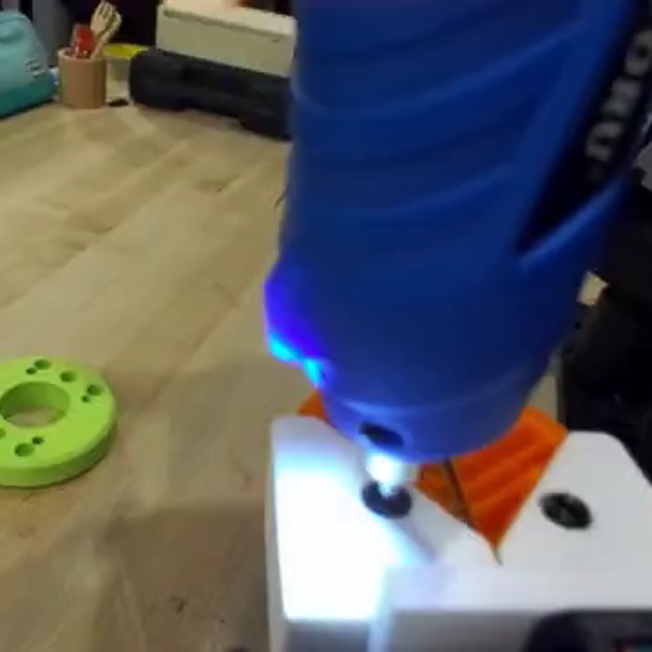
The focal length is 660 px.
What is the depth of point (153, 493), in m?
0.347
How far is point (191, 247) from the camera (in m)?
0.569
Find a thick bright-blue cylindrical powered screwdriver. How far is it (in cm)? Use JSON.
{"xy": [473, 98], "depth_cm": 9.2}
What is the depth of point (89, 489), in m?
0.344
